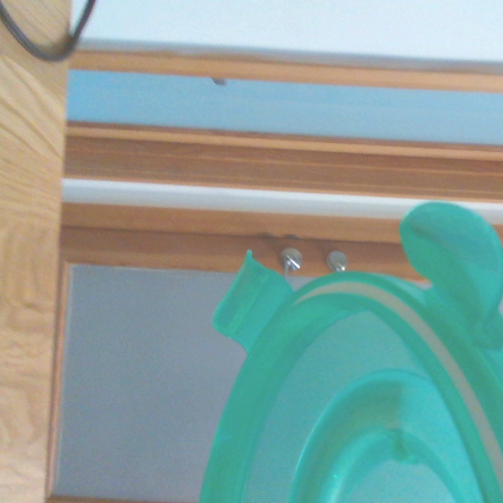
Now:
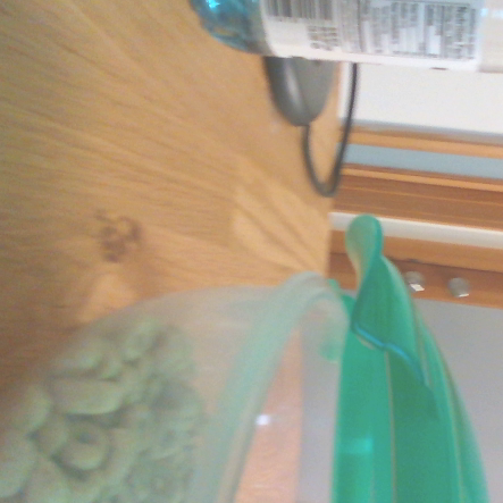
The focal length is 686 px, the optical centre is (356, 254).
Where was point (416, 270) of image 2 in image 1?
[293, 247]
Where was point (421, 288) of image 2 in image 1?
[298, 266]
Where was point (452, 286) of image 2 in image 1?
[331, 261]
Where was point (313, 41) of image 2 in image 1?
out of view
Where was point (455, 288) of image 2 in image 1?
[334, 263]
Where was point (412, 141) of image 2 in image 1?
[227, 68]
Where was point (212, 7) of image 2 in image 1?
out of view
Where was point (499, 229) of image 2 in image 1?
[368, 195]
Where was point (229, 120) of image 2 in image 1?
out of view
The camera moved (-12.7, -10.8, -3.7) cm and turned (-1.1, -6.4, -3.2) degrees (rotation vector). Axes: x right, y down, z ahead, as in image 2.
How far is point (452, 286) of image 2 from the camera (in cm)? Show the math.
Match in image 1: (331, 261)
Lens distortion: small
With the camera's turn undone = (331, 261) rotated by (1.1, 6.4, 3.2) degrees = (408, 249)
Shift in x = 408 - 452 = -44 px
Pixels from centre = 408 - 356 = 52 px
Depth = (focal length * move right - pixels from centre * move ahead) / shift = (686 * (-12.7) - 52 * (-3.7)) / (-44) = (-8712.2 - (-192.4)) / (-44) = -8519.8 / (-44) = 193.6 cm
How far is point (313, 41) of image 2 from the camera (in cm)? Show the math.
Match in image 1: out of view, so can't triangulate
Depth ~ 27.3 cm
